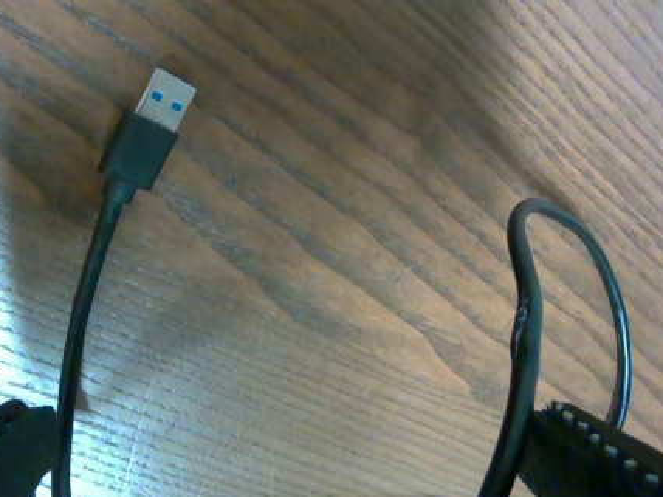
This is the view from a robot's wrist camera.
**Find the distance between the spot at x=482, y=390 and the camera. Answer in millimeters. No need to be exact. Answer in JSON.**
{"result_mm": 199}

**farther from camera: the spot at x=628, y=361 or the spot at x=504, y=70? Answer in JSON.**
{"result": "spot at x=628, y=361"}

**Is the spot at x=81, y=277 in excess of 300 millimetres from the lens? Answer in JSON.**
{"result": false}

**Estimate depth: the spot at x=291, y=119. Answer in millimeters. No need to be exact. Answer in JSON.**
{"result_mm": 149}

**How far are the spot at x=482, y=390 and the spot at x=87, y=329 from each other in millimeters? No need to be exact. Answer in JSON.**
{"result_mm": 145}

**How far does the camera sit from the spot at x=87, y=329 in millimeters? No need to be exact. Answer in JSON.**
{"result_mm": 136}

